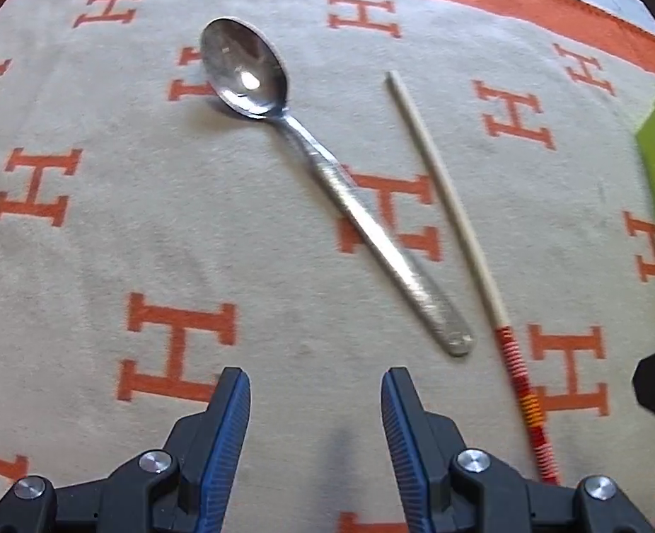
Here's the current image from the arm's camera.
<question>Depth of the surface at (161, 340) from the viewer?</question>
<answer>163 mm</answer>
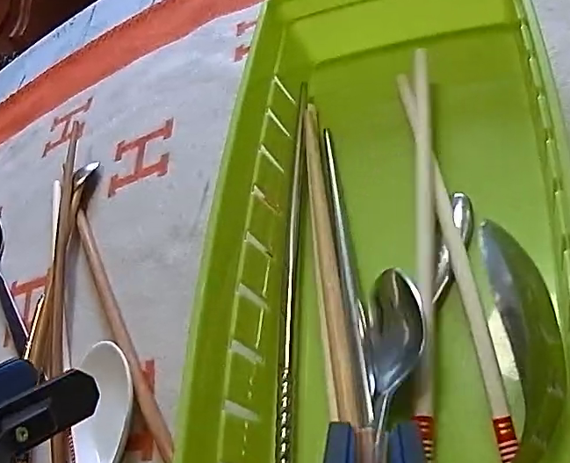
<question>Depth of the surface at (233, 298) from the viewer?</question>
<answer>181 mm</answer>
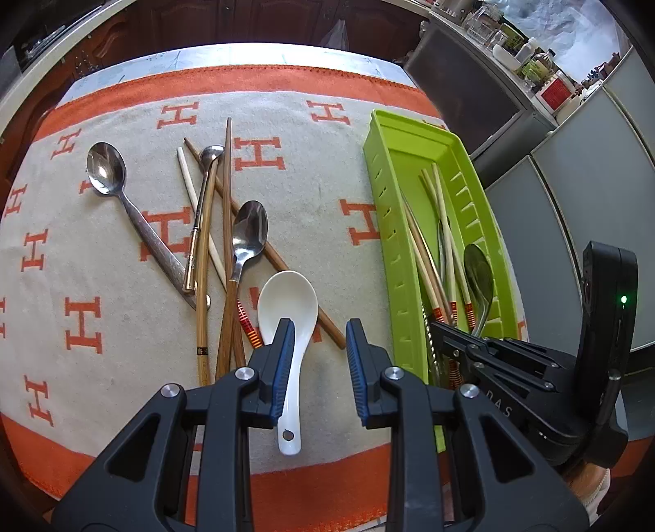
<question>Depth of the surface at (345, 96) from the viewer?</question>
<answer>286 mm</answer>
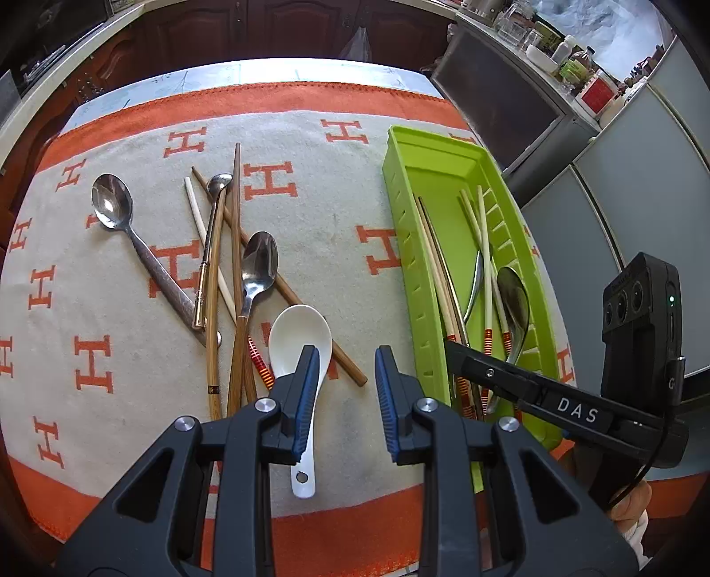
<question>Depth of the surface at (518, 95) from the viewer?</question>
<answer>524 mm</answer>
